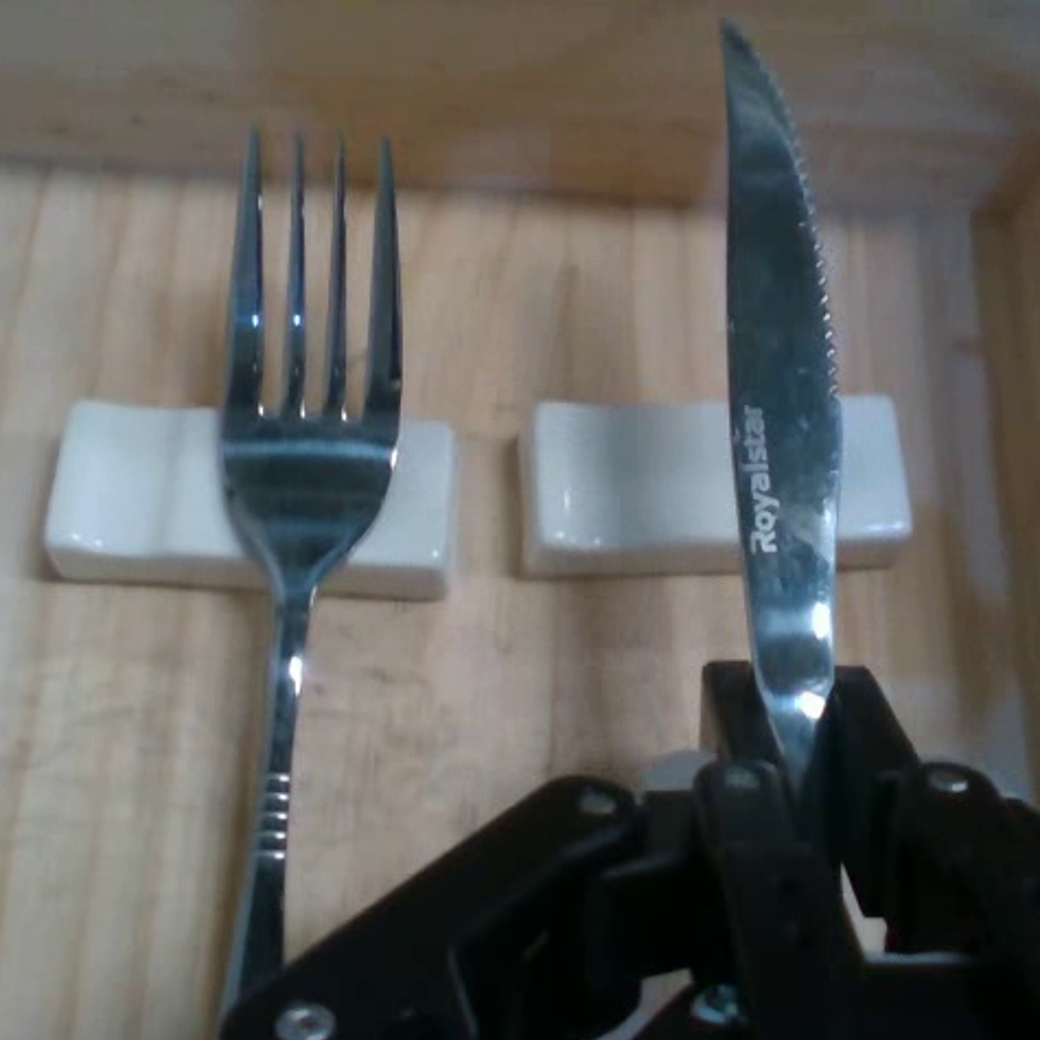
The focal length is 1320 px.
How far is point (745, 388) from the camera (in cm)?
18.1
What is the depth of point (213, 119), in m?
0.264
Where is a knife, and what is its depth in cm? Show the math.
Location: (782, 417)
Opposite edges: (729, 413), (838, 410)
Apparent span = √((838 − 729)² + (413 − 410)²) = 109 px
True span ≈ 1.5 cm
Distance from the camera = focal length × true span ÷ apparent span = 1320 × 1.5 ÷ 109 = 18.2 cm
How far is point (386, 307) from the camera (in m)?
0.252
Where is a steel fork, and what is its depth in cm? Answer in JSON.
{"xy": [307, 471], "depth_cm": 23.4}
